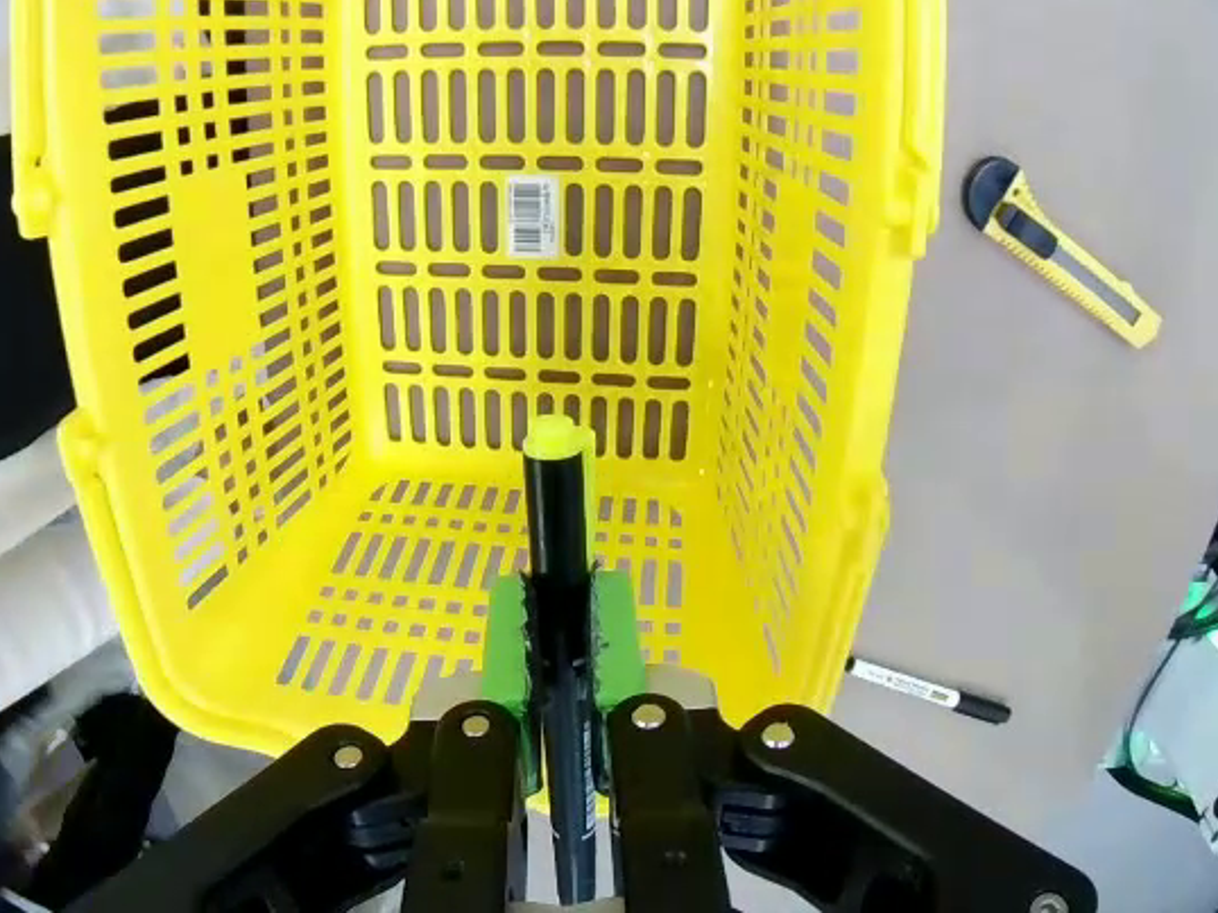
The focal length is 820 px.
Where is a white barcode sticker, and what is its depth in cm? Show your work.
Position in the image: (535, 216)
Endpoints: (533, 175), (533, 257)
Apparent span = 257 - 175 = 82 px
True span ≈ 3.9 cm
Depth = focal length · true span / apparent span = 820 · 3.9 / 82 = 39.0 cm
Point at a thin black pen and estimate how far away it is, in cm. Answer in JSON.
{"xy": [553, 483], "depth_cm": 13.3}
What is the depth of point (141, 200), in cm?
25.5
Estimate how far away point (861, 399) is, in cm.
20.7
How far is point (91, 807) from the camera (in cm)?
141.5
